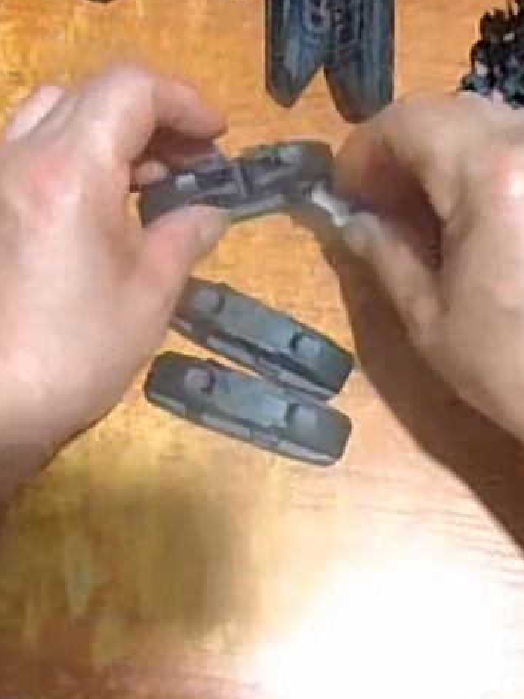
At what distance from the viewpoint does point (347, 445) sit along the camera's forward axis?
35.3cm

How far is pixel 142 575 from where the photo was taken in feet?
1.11

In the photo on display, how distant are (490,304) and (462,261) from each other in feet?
0.05

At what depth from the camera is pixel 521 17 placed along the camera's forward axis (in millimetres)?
399

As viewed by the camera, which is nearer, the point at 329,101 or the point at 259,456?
the point at 259,456

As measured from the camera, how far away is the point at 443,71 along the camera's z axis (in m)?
0.39

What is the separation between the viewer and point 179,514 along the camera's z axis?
0.34m

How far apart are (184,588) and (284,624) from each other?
0.123 ft

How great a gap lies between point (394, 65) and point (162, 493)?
18.9 centimetres

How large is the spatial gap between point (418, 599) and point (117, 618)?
0.347 ft

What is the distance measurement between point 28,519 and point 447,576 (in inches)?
5.87

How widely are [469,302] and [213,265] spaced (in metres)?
0.12

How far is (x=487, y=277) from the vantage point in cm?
27.8

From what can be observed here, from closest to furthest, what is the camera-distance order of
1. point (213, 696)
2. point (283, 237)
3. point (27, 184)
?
point (27, 184), point (213, 696), point (283, 237)

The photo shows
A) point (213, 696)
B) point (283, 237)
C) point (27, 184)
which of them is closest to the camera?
point (27, 184)

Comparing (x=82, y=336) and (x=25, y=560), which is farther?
(x=25, y=560)

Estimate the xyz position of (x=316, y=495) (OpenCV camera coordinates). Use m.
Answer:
(0.019, 0.052, 0.348)

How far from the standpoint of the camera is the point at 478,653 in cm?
33.4

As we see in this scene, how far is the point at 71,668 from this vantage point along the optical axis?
32.9cm

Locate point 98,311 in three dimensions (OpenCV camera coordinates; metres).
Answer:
(-0.050, -0.011, 0.302)

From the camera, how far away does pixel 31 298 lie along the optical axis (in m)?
0.29

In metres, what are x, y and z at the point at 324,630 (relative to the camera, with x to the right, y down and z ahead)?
(0.022, 0.098, 0.336)

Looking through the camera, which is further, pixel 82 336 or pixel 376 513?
pixel 376 513
